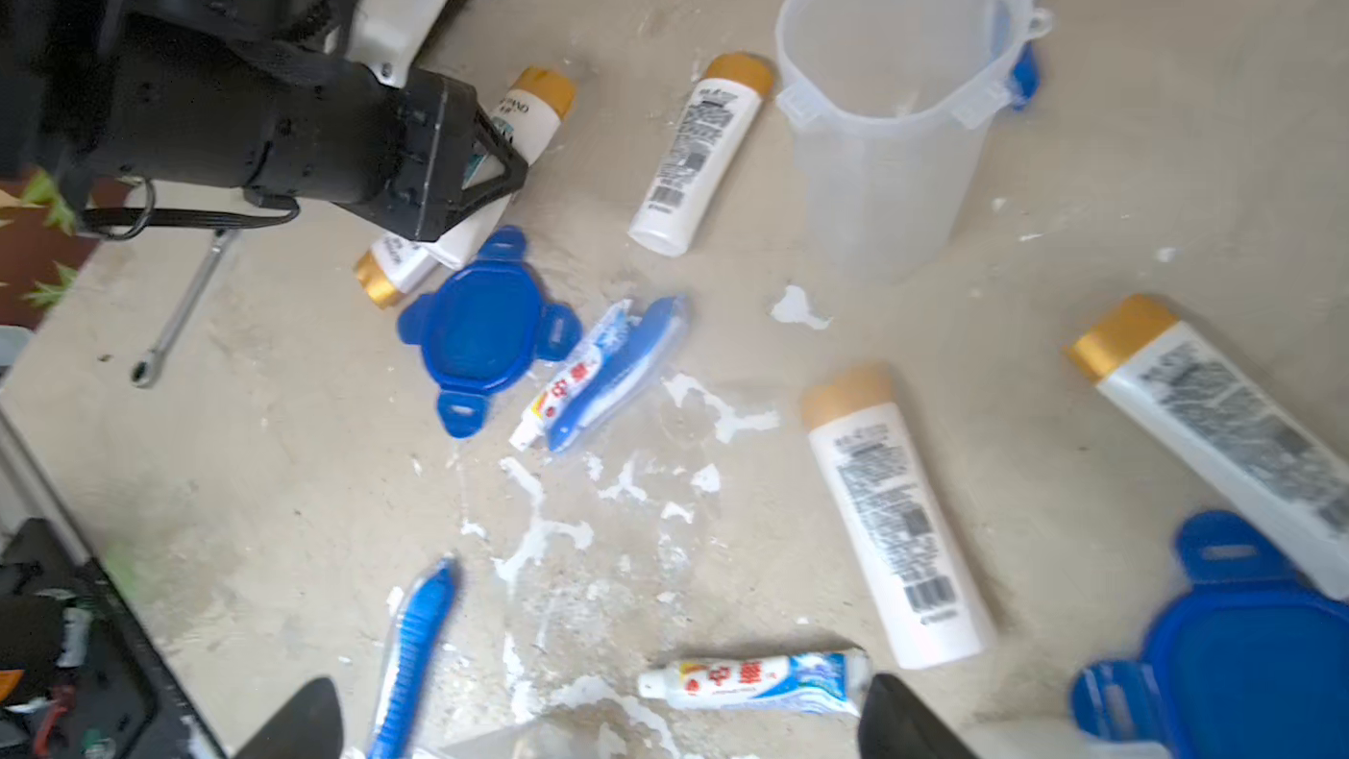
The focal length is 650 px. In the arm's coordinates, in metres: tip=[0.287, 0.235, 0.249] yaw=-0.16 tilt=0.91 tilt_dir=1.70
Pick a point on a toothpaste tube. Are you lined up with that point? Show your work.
Toothpaste tube: at (754, 679)
Where the gripper would land if lowered straight down: (771, 662)
Error right in the picture ≈ -0.007 m
Error up in the picture ≈ -0.006 m
Picture right, in the arm's axes = (cos(yaw), sin(yaw)) = (cos(-0.16), sin(-0.16)) = (0.987, -0.159)
Picture up, in the arm's axes = (-sin(yaw), cos(yaw)) = (0.159, 0.987)
Move = error right × picture right + error up × picture up = -0.007 × (0.987, -0.159) + (-0.006) × (0.159, 0.987) = (-0.008, -0.005) m
Target = tip + move = (0.287, 0.235) + (-0.008, -0.005) = (0.279, 0.230) m
Distance to move = √((-0.008)² + (-0.005)²) = 0.009 m
Lined up (within 0.02 m)? 0.009 < 0.02, so yes
